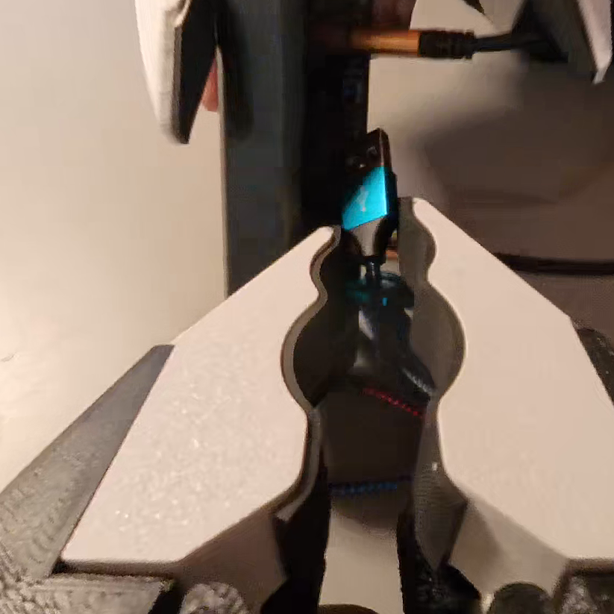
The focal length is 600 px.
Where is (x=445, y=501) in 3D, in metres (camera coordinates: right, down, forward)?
(0.017, 0.023, 0.070)

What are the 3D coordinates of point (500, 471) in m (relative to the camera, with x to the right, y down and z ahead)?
(0.024, 0.020, 0.073)

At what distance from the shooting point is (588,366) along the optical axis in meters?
0.09

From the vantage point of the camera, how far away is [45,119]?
0.30m

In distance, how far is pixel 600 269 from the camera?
0.24 metres

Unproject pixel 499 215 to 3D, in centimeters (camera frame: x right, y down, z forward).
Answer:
(8.7, -4.1, 26.0)

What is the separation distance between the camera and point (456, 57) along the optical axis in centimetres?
13.4

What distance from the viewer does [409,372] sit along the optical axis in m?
0.14

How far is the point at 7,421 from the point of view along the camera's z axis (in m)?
0.20

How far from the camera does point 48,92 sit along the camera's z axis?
0.31 metres

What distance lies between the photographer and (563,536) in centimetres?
6.5

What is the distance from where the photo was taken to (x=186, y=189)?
26.9 centimetres
